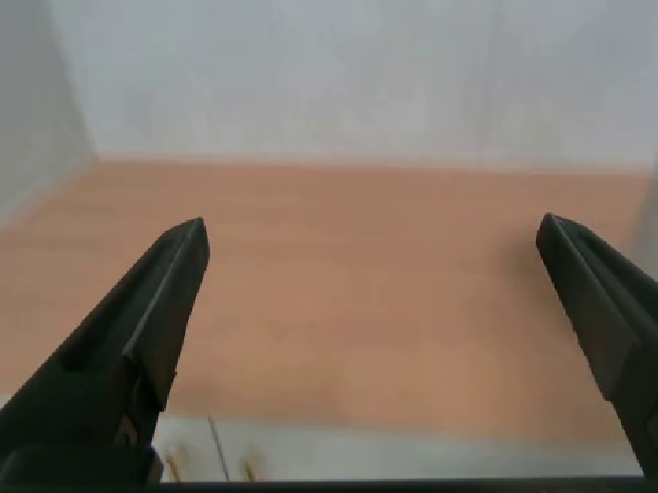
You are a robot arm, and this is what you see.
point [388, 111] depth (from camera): 0.837 metres
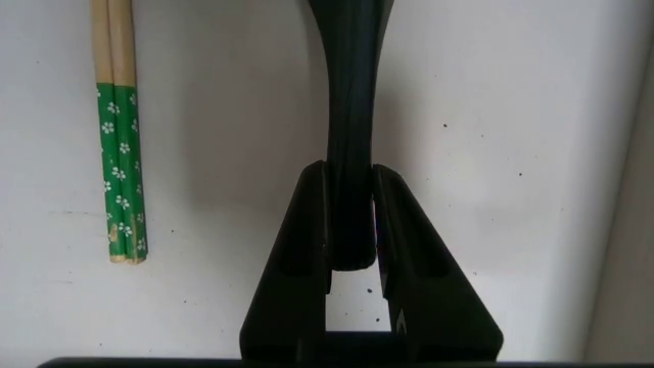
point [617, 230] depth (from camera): 0.172 metres
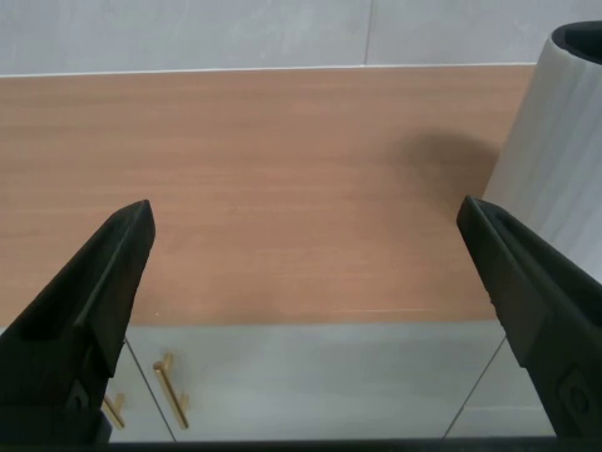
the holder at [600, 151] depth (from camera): 0.320 metres
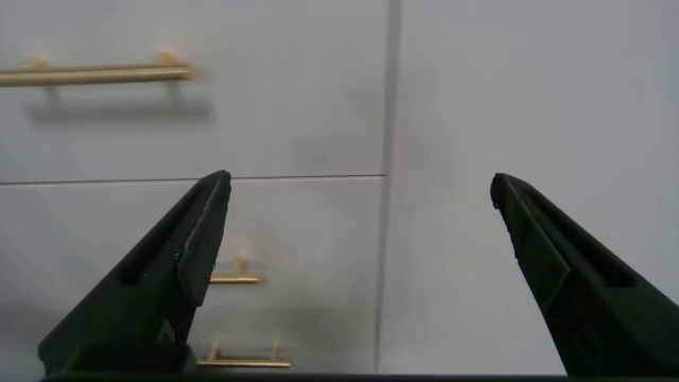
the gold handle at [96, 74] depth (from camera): 0.215 metres
